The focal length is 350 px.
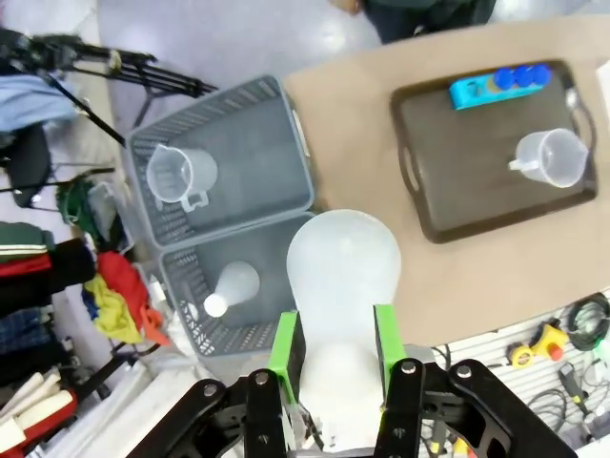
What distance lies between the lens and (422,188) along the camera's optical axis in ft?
1.979

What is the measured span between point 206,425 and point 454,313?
2.138 feet

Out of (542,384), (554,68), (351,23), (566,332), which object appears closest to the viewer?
(554,68)

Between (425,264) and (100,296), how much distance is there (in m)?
1.632

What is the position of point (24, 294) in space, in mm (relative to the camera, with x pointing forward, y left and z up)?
(975, 1061, -224)

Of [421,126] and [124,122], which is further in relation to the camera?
[124,122]

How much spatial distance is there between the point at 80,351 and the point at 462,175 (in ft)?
8.555

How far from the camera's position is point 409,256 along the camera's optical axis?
0.637 metres

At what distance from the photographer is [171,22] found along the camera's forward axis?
148.9 cm

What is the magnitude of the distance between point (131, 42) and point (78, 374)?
2.272m

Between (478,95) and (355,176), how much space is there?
268mm

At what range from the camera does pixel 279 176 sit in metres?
0.645

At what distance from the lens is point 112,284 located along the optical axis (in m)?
1.584

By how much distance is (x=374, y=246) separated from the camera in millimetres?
220

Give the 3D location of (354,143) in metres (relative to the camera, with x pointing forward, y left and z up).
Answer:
(0.614, -0.086, 0.166)

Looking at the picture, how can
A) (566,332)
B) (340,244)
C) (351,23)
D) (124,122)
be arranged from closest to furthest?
(340,244), (566,332), (351,23), (124,122)

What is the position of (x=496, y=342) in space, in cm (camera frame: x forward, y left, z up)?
(77.3, -48.8, -27.7)

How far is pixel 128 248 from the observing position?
162.9cm

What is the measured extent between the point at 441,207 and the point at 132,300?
1.544 metres

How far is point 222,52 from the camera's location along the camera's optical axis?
148.1 centimetres

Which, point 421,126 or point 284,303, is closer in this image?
point 421,126

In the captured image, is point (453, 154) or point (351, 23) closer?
point (453, 154)

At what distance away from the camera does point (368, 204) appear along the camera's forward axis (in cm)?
63.2
